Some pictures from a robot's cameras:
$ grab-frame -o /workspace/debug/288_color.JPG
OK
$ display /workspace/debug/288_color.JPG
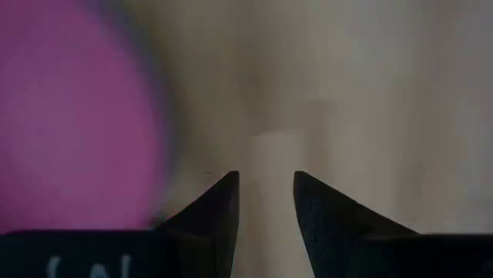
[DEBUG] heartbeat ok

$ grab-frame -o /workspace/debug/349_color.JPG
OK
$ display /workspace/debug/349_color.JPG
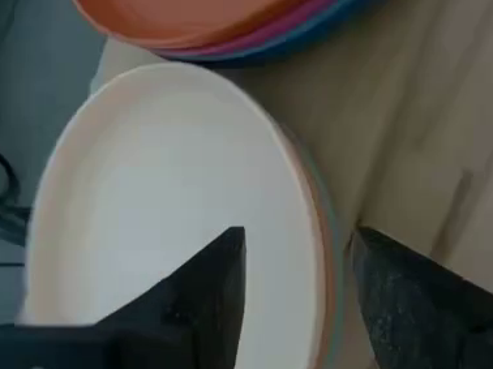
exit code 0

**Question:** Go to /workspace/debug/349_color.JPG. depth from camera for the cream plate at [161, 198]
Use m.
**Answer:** 0.237 metres.

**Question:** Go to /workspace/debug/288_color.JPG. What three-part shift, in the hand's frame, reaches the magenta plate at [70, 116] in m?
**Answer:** Left: 0.150 metres, up: 0.008 metres, forward: 0.092 metres.

